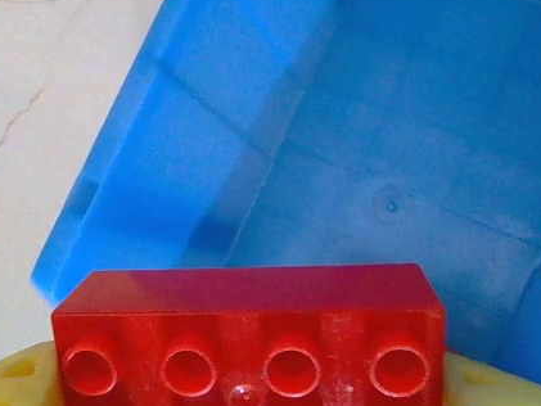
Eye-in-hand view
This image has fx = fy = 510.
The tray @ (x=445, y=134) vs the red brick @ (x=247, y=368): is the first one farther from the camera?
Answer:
yes
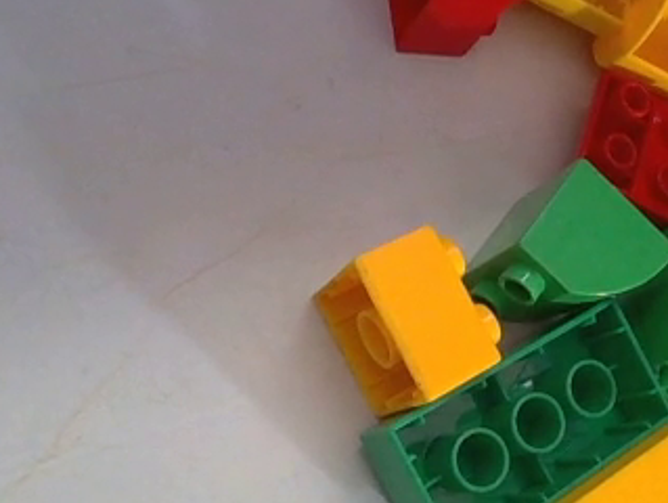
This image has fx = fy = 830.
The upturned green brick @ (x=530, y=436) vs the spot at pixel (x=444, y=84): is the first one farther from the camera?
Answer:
no
